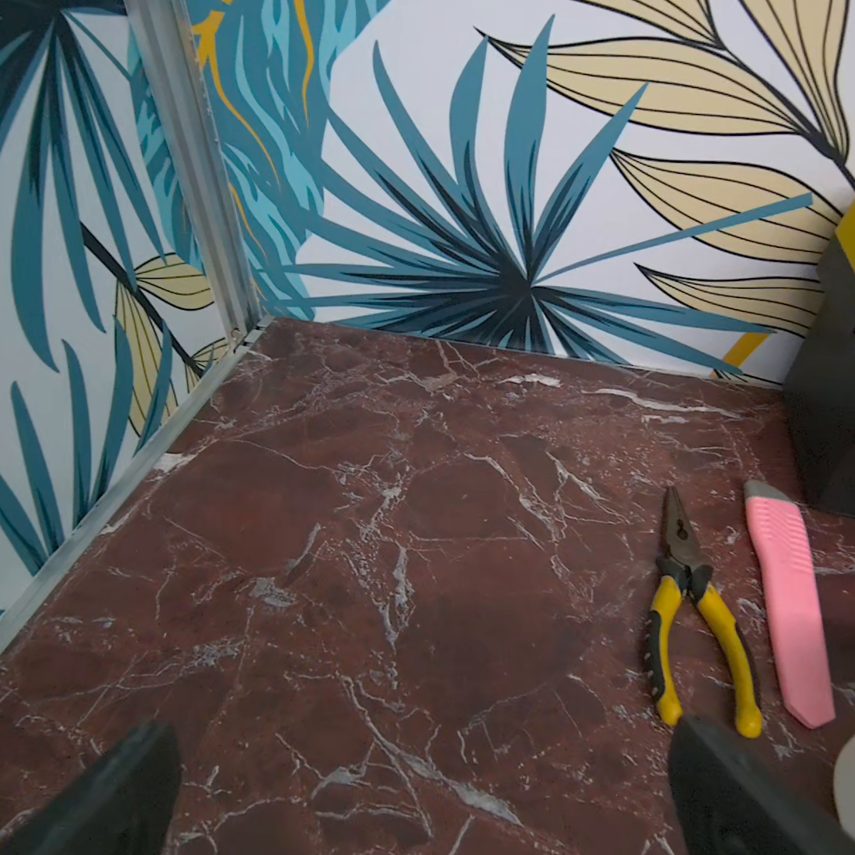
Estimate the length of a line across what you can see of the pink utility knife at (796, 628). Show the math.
Actual size: about 14.9 cm
Edge pixels: (769, 486), (816, 727)
Size in pixels = sqrt((816 - 769)^2 + (727 - 486)^2) = 246 px
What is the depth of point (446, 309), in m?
0.537
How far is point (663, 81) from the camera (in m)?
0.379
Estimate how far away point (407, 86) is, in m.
0.421
